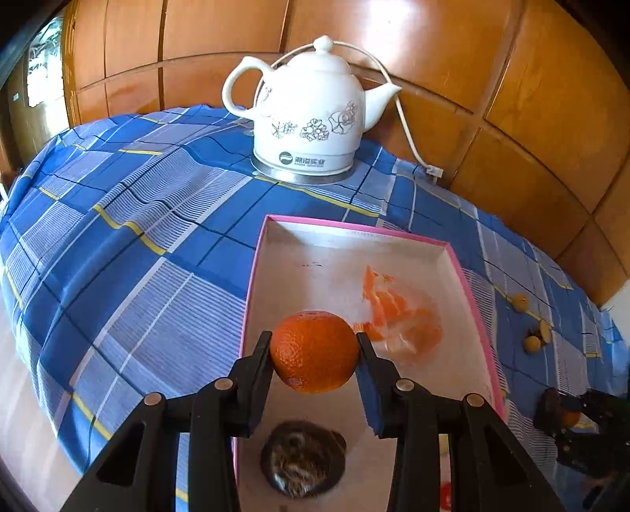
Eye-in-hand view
the spot at <303, 93> depth: 21 cm
the dark wrinkled fruit at <303, 459> depth: 10 cm
closer one (the pink tray at <453, 302>, the whole orange at <312, 350>): the whole orange
shallower of the spot at <185, 263> and the white electric kettle at <315, 114>: the spot at <185, 263>
extra depth of the spot at <509, 249> over the spot at <341, 226>: 11 cm
